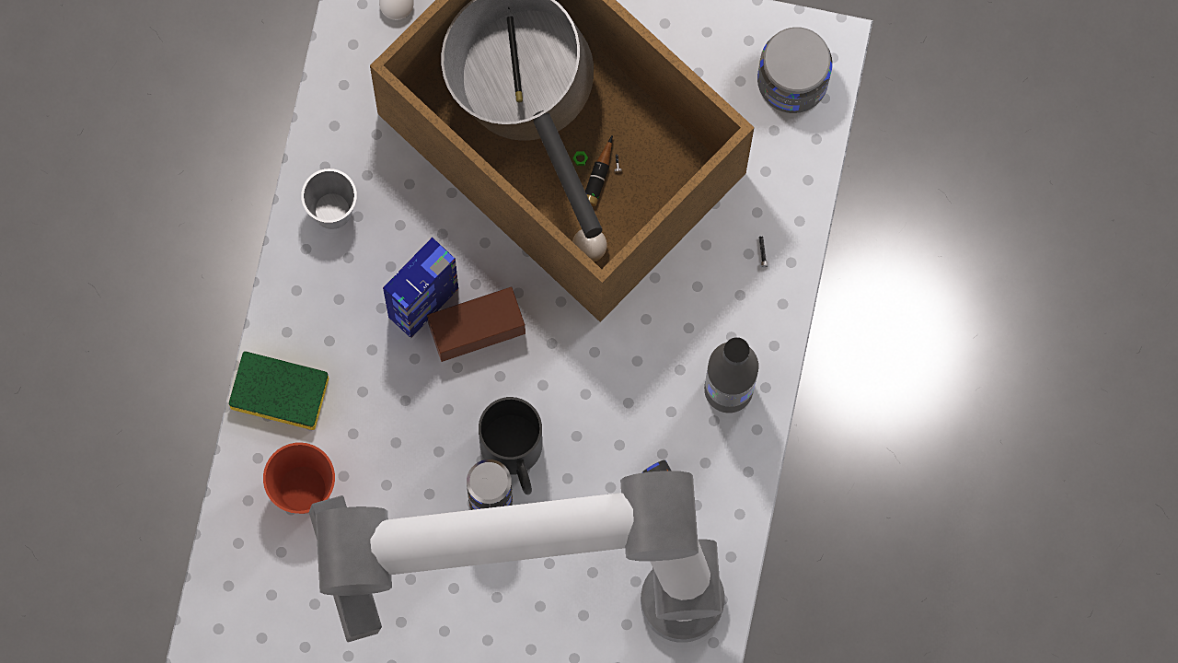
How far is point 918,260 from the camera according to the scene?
5.79 metres

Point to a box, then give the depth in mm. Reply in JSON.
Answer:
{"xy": [421, 287], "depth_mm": 4856}

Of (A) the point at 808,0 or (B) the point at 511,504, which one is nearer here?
(B) the point at 511,504

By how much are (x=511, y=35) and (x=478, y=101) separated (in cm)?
9.3

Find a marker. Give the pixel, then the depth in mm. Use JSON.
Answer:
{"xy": [598, 174], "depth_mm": 5037}

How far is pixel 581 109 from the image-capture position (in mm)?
4972

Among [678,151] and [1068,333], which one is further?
[1068,333]

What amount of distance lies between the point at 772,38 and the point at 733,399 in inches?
17.67

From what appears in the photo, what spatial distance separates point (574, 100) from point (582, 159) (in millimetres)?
145

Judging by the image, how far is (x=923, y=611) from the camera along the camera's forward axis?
223.97 inches

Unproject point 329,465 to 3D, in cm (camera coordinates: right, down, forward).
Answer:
(-31.1, 16.0, 490.8)

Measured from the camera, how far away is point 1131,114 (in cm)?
584.0

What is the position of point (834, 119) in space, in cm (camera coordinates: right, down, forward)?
(30.3, -26.2, 507.6)

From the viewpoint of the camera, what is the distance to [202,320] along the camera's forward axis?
5.77m

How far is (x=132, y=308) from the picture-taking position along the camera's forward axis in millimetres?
5770

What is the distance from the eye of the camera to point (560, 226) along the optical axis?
5.04 m

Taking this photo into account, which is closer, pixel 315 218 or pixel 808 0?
pixel 315 218

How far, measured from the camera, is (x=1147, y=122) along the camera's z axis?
19.153ft

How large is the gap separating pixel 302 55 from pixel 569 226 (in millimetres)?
933
